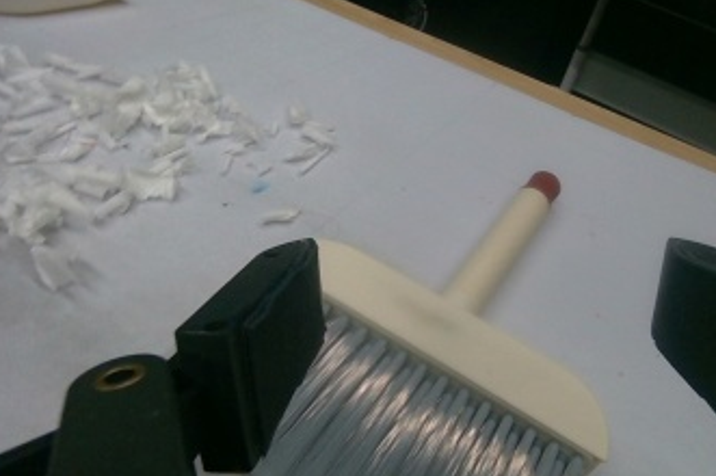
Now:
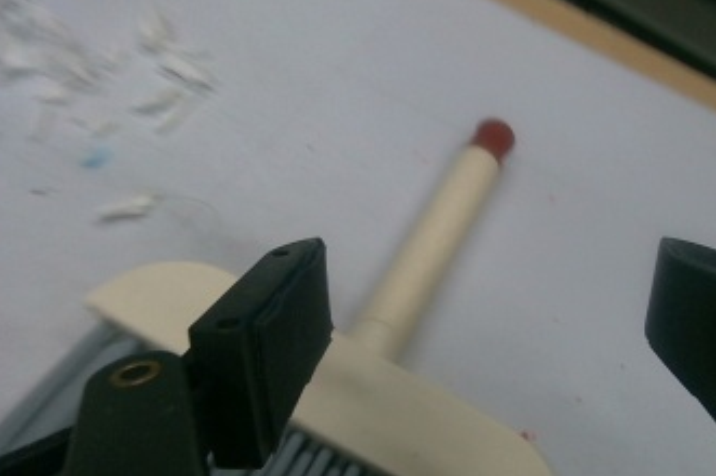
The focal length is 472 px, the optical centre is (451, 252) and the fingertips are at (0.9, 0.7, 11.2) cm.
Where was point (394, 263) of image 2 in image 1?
[468, 261]
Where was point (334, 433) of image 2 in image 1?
[430, 350]
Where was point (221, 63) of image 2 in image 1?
[342, 134]
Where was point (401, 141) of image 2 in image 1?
[471, 186]
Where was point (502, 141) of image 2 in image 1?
[552, 187]
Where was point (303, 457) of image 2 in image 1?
[405, 370]
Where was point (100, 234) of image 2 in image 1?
[263, 232]
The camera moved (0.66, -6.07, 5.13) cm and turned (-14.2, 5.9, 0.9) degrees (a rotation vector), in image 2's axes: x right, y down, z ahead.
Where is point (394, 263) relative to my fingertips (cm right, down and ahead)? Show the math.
Same point in image 1: (468, 261)
Lens distortion: small
Without the rotation = (468, 261) rotated by (14.2, -5.9, -0.9) degrees = (418, 142)
Shift in y = 142 - 263 = -121 px
Pixels from centre = 142 - 252 = -110 px
Depth = (focal length * move down - pixels from centre * move ahead) / shift = (472 * (-6.07) - (-110) * 5.13) / (-121) = (-2865.04 - (-564.3)) / (-121) = -2300.74 / (-121) = 19.0 cm
Right of the camera = (x - centre x) * depth / focal length = (394 - 451) * 19.0 / 472 = -2.3 cm
Down from the camera = (y - centre y) * depth / focal length = (263 - 252) * 19.0 / 472 = 0.4 cm
From the fingertips = (right, down, depth) - fingertips = (-2.3, 0.4, 19.0) - (0.9, 0.7, 11.2) = (-3.2, -0.3, 7.8) cm
Between the fingers? no
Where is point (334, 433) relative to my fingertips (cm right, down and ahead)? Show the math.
Same point in image 1: (430, 350)
Lens distortion: small
Without the rotation = (430, 350) rotated by (14.2, -5.9, -0.9) degrees = (382, 233)
Shift in y = 233 - 433 = -200 px
Pixels from centre = 233 - 252 = -19 px
Depth = (focal length * move down - pixels from centre * move ahead) / shift = (472 * (-6.07) - (-19) * 5.13) / (-200) = (-2865.04 - (-97.47)) / (-200) = -2767.57 / (-200) = 13.8 cm
Right of the camera = (x - centre x) * depth / focal length = (334 - 451) * 13.8 / 472 = -3.4 cm
Down from the camera = (y - centre y) * depth / focal length = (433 - 252) * 13.8 / 472 = 5.3 cm
From the fingertips = (right, down, depth) - fingertips = (-3.4, 5.3, 13.8) - (0.9, 0.7, 11.2) = (-4.3, 4.6, 2.6) cm
Between the fingers? no
